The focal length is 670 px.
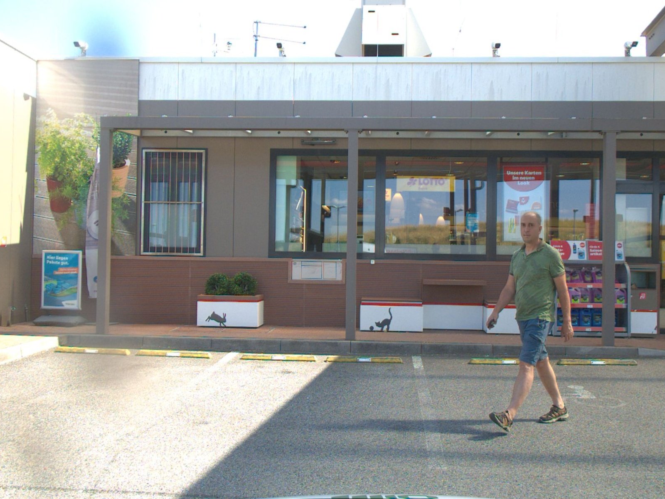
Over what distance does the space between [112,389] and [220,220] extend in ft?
15.5

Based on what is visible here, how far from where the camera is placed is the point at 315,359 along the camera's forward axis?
8.81 meters

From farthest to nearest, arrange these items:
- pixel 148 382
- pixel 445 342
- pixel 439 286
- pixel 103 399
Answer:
1. pixel 439 286
2. pixel 445 342
3. pixel 148 382
4. pixel 103 399

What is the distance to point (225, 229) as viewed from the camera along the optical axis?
37.6ft

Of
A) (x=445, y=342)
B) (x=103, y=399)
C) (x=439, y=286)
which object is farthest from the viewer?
(x=439, y=286)

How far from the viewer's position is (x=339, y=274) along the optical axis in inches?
446

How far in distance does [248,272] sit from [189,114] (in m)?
2.78

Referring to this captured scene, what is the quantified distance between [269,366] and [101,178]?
4888 mm

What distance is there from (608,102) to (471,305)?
393cm

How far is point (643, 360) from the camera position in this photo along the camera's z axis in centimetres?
869

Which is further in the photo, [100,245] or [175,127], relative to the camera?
[100,245]

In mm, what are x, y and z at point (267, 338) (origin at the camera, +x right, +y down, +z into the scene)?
(-937, 1216, 9701)

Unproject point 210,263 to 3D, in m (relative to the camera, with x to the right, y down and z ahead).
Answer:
(-2.05, 0.22, 11.40)

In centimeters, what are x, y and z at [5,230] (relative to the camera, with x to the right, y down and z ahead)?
(-520, -28, 1081)

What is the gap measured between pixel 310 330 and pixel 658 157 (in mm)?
6338

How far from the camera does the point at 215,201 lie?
11.5 meters

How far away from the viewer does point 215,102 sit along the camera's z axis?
11.5 m

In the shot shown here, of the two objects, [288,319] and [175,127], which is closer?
[175,127]

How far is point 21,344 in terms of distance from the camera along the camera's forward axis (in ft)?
29.0

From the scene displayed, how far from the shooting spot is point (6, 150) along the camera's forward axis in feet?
35.5

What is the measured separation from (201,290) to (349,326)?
121 inches

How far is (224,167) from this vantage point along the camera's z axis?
1149cm

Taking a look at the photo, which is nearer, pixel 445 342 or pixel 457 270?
pixel 445 342
